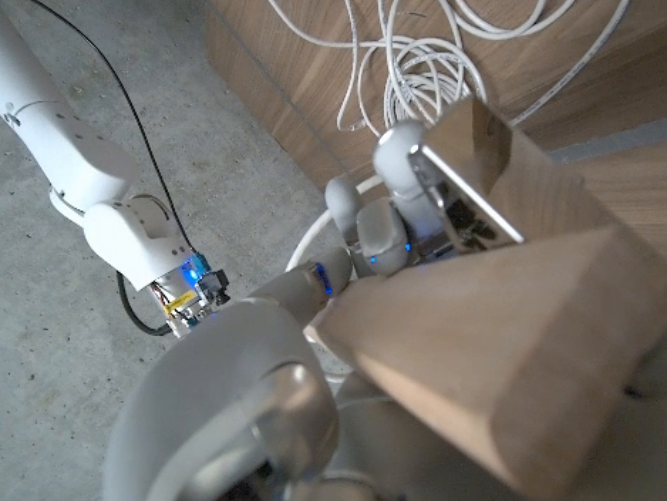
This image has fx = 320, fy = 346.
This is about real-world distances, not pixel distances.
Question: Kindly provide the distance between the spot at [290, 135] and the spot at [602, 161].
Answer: about 63.8 cm

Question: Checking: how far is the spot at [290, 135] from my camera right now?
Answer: about 78.5 cm

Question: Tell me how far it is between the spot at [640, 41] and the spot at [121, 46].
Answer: about 92.6 cm

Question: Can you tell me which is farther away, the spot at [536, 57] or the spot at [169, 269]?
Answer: the spot at [169, 269]

